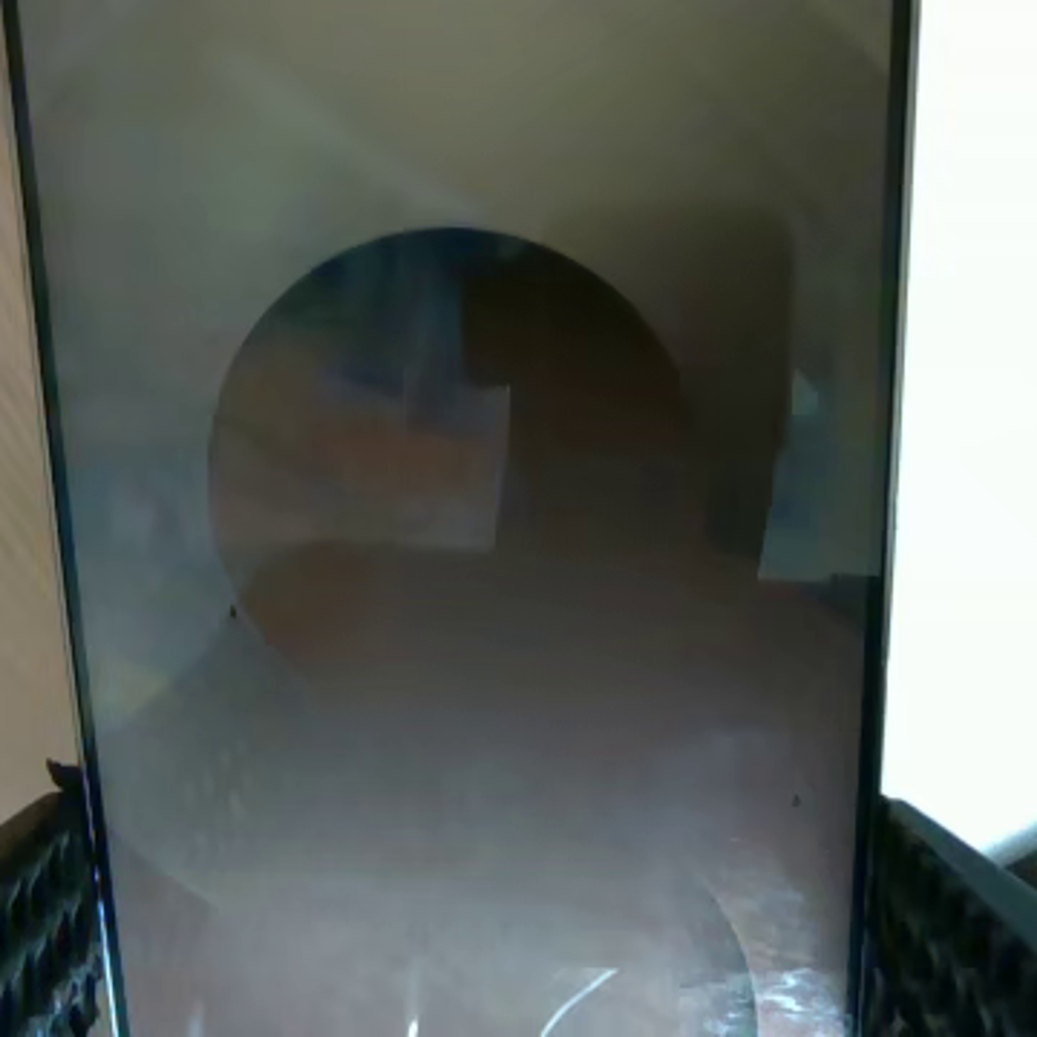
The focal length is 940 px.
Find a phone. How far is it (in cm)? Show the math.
Position in the image: (468, 249)
Endpoints: (61, 518), (888, 518)
Apparent span = 888 - 61 = 827 px
Physical span: about 7.7 cm
Depth = focal length * physical span / apparent span = 940 * 7.7 / 827 = 8.8 cm
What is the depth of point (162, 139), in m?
0.079
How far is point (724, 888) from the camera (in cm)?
9.4
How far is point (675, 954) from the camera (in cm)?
9.5
